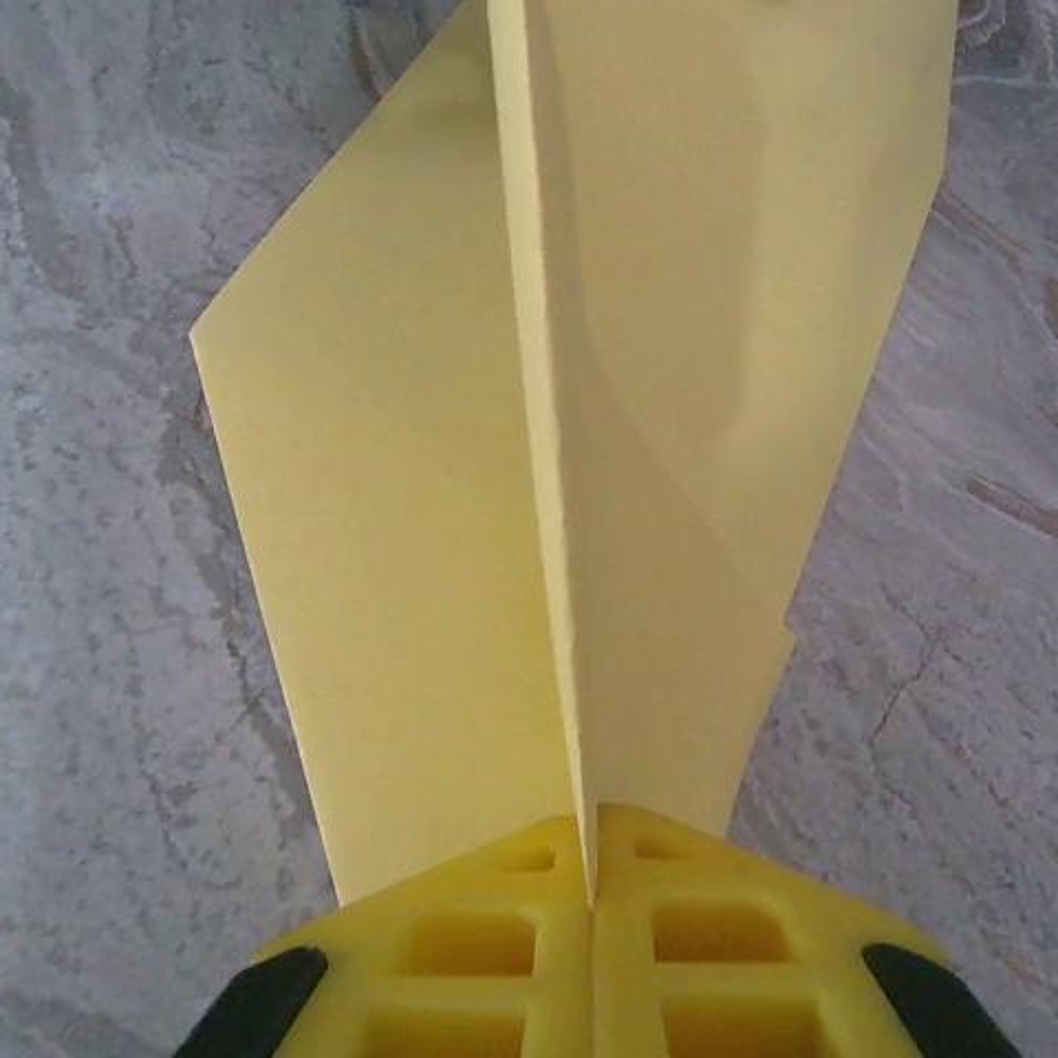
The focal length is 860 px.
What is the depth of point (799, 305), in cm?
14.5
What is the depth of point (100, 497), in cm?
11.4
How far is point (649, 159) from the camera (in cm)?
15.0
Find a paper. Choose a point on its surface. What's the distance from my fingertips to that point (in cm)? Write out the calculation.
Where the fingertips would meet: at (594, 855), depth ≈ 9.3 cm
Paper: at (530, 446), depth ≈ 12.6 cm
Ahead = object depth − fingertip depth = 12.6 − 9.3 = 3.3 cm
Right of the fingertips ≈ -0.9 cm
Down from the fingertips ≈ -4.8 cm
Distance = √(ahead² + right² + down²) = √(3.3² + (-0.9)² + (-4.8)²) = 5.9 cm
